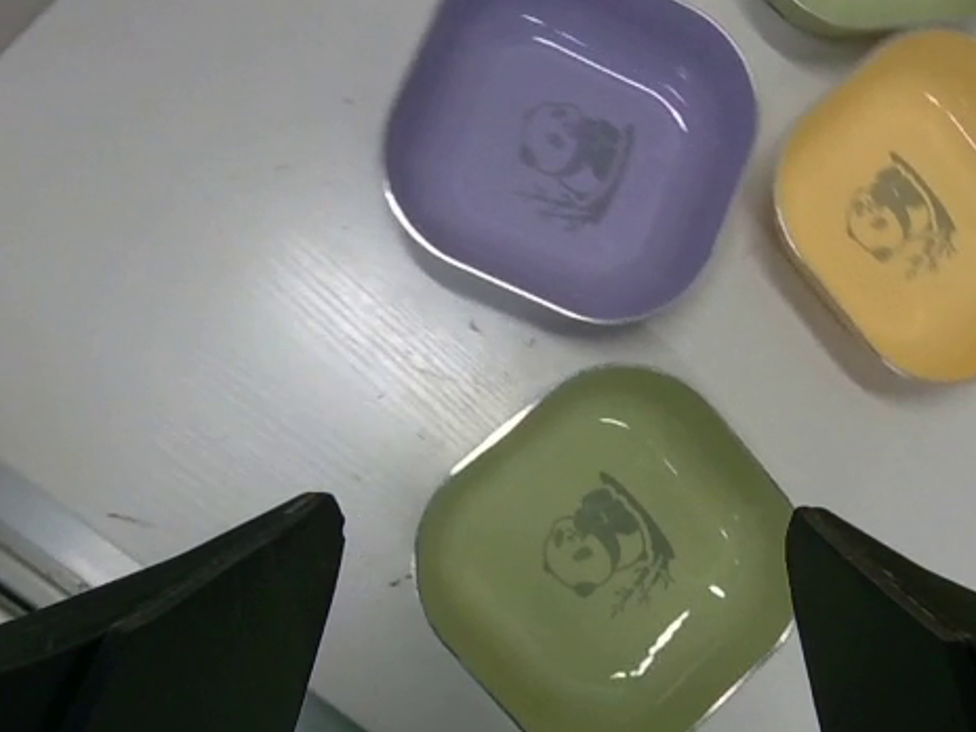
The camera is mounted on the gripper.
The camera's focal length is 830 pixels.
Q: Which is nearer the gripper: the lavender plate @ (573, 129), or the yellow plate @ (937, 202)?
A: The lavender plate.
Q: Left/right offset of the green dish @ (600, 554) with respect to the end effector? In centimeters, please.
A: 0.8 cm to the right.
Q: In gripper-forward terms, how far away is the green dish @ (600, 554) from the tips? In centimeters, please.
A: 10.5 cm.
